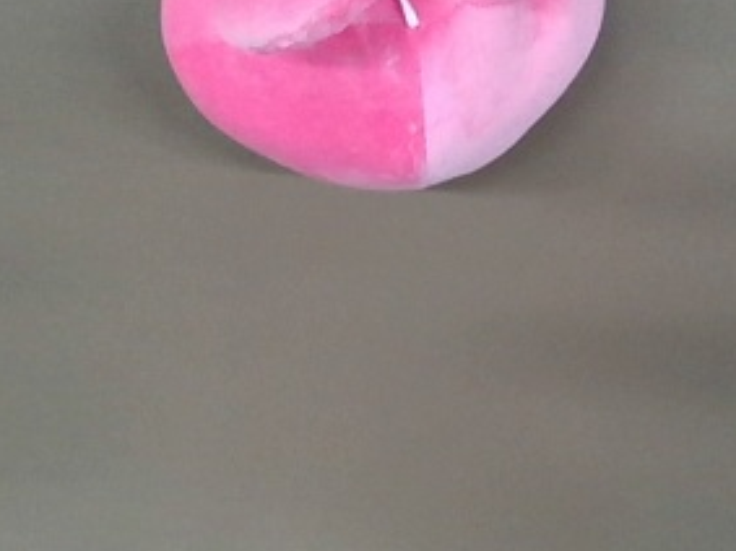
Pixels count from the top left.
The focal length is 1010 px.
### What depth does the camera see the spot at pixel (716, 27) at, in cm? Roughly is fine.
Around 49 cm.

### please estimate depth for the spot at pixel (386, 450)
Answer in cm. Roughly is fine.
Around 58 cm.

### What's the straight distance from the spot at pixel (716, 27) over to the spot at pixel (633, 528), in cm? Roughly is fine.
Around 29 cm.

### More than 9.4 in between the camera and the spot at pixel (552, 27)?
Yes.

